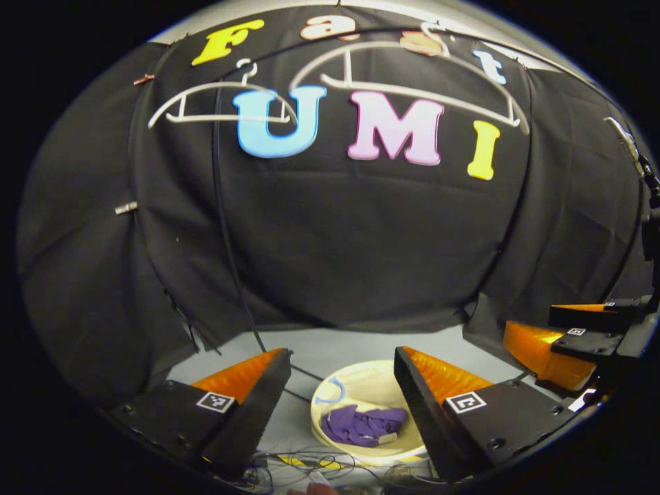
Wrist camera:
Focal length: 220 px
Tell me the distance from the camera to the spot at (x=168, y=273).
0.793m
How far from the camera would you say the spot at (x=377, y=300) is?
1.003m
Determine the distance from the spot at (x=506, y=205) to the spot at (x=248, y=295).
1.276m
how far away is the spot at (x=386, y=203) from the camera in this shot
0.733m
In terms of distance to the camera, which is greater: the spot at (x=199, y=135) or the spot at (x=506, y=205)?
the spot at (x=506, y=205)
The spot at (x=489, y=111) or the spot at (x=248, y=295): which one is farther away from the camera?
the spot at (x=248, y=295)
